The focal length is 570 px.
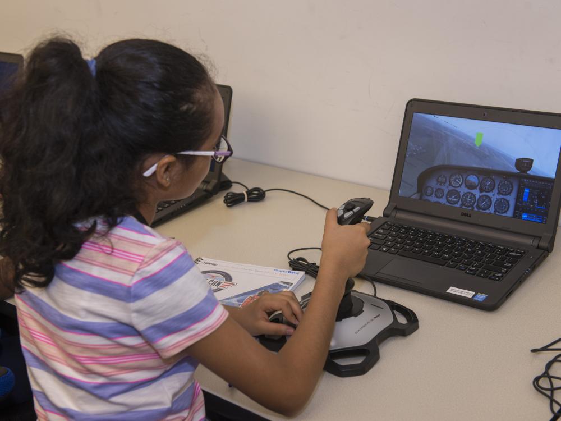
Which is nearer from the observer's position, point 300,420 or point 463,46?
point 300,420

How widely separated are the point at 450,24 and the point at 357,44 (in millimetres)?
234

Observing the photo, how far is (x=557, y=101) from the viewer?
48.6 inches

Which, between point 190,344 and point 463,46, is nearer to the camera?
point 190,344

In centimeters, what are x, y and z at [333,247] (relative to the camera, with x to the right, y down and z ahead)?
(8, 6, 90)

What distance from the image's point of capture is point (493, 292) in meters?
0.99

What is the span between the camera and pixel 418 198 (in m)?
1.26

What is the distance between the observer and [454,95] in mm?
1348

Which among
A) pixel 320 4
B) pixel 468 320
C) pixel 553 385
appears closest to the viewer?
pixel 553 385

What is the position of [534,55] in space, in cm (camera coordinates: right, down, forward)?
(55, -33, 123)

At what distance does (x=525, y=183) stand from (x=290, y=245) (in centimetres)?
49

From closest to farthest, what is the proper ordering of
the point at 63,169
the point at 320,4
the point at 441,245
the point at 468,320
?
the point at 63,169
the point at 468,320
the point at 441,245
the point at 320,4

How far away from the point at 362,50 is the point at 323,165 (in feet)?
1.10

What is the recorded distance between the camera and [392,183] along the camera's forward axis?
1291mm

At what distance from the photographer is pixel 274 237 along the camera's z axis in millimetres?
1257

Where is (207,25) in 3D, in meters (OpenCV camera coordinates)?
(-0.21, -0.53, 1.65)

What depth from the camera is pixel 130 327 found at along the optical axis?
68 centimetres

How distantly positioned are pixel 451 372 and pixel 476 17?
815 mm

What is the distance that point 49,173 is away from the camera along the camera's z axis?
650mm

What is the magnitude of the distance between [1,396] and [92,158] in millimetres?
495

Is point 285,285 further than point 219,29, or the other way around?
point 219,29

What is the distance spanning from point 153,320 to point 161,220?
663 millimetres

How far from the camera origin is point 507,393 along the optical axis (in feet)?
2.54
